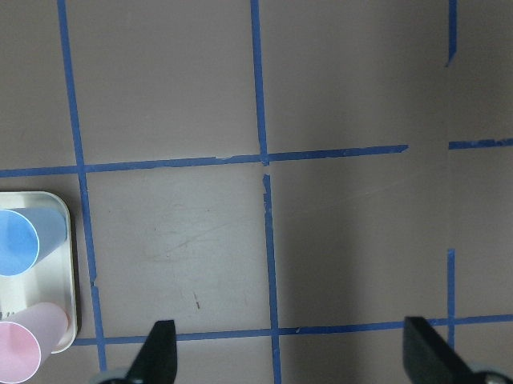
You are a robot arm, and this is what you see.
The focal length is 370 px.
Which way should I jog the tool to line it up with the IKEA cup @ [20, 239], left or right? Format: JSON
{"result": "left"}
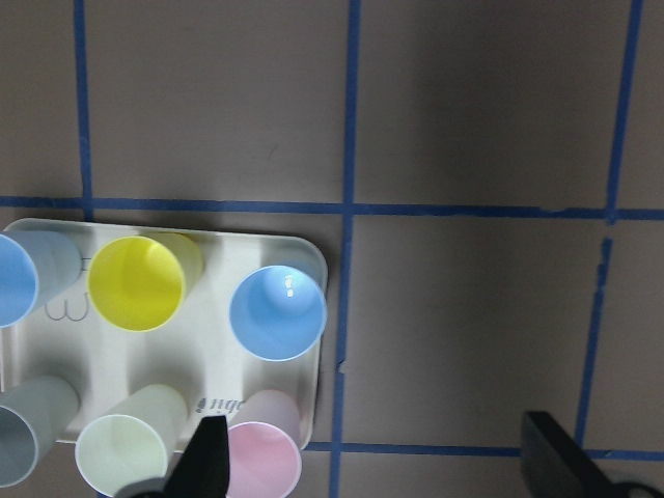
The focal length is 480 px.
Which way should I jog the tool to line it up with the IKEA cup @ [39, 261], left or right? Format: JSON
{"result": "left"}
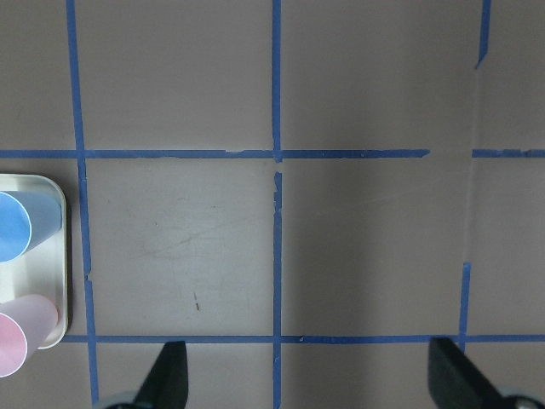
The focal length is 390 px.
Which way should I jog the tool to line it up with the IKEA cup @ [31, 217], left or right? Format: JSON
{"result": "left"}
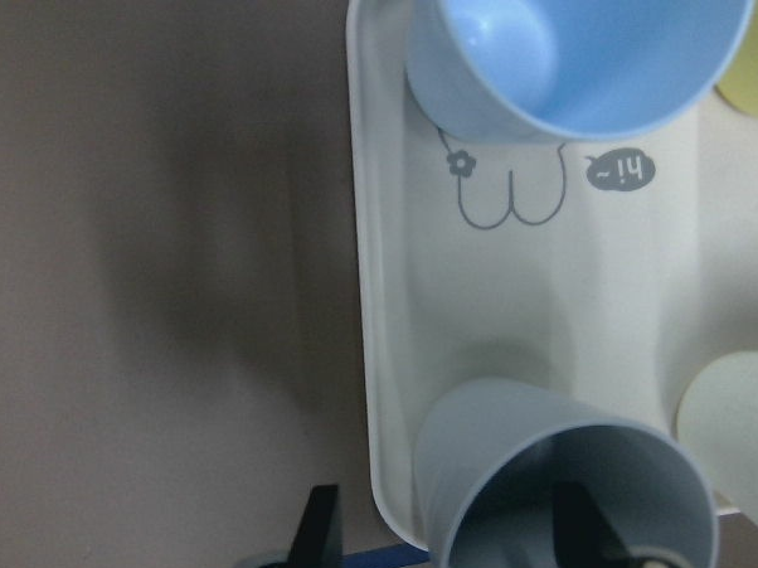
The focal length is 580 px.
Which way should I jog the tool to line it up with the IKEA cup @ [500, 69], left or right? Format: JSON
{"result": "right"}
